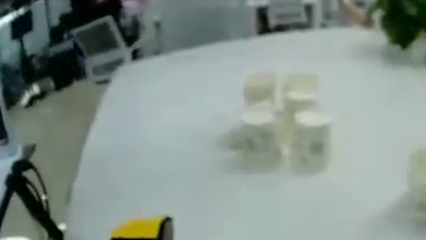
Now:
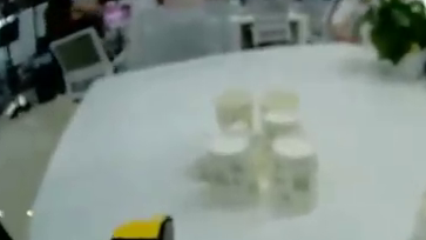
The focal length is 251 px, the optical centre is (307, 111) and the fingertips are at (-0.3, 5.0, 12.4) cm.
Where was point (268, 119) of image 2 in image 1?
[289, 97]
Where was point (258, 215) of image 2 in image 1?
[281, 176]
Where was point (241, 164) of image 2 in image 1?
[270, 132]
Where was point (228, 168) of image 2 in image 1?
[259, 137]
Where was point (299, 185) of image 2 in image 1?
[315, 149]
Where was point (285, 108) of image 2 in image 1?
[305, 88]
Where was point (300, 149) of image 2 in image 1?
[317, 119]
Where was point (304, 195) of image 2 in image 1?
[319, 157]
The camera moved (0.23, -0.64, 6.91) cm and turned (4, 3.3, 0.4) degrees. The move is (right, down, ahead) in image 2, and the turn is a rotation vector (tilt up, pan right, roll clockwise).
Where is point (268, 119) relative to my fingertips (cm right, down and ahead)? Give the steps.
In image 1: (289, 97)
Lens distortion: small
Without the rotation = (289, 97) rotated by (-4, -3.3, -0.4) degrees = (274, 115)
Parallax in x = 274 − 268 = 6 px, too small to triangulate
Estimated depth ≈ 33.7 cm
Right of the camera ≈ -5.4 cm
Down from the camera ≈ 1.0 cm
From the fingertips = (right, down, depth) − fingertips = (-5.4, 1.0, 33.7) − (-0.3, 5.0, 12.4) = (-5.1, -4.0, 21.3) cm
Between the fingers? no
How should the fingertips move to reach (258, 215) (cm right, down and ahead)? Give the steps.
In image 1: (281, 176)
Lens distortion: too large to triangulate
Estimated depth ≈ 28.8 cm
Right of the camera ≈ -6.1 cm
Down from the camera ≈ 12.9 cm
From the fingertips = (right, down, depth) − fingertips = (-6.1, 12.9, 28.8) − (-0.3, 5.0, 12.4) = (-5.8, 7.9, 16.4) cm
Between the fingers? no
